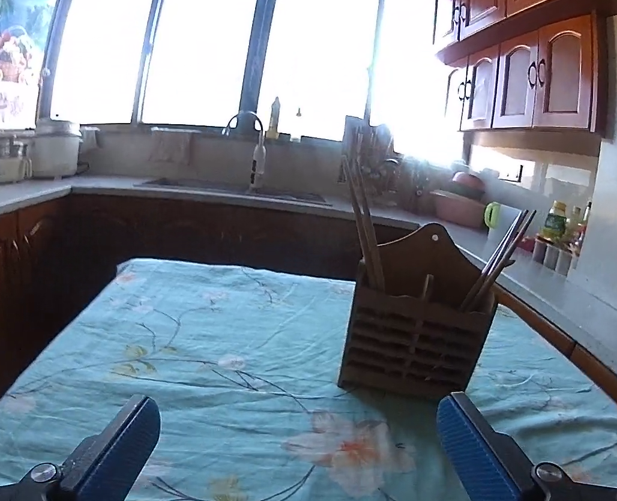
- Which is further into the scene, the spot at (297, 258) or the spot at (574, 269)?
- the spot at (297, 258)
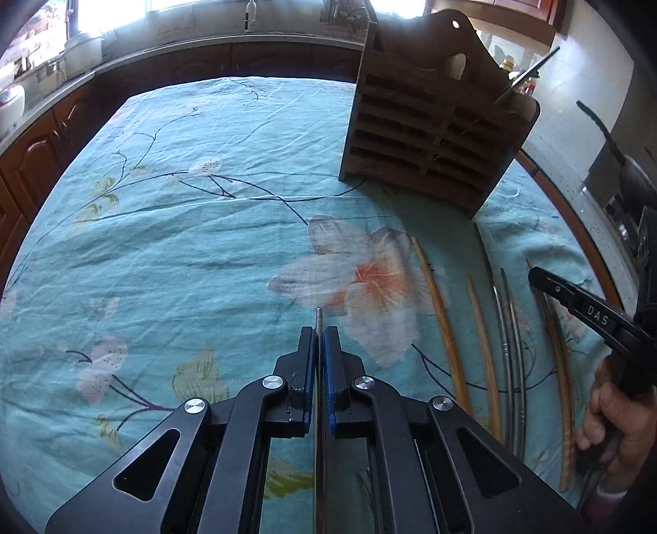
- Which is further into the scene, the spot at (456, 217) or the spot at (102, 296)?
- the spot at (456, 217)
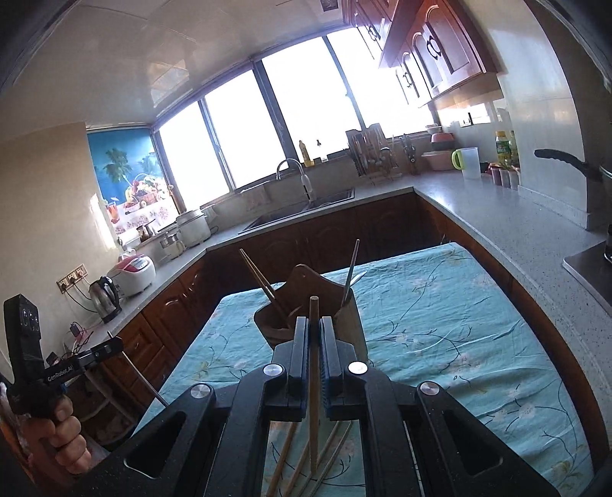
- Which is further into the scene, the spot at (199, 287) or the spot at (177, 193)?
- the spot at (177, 193)
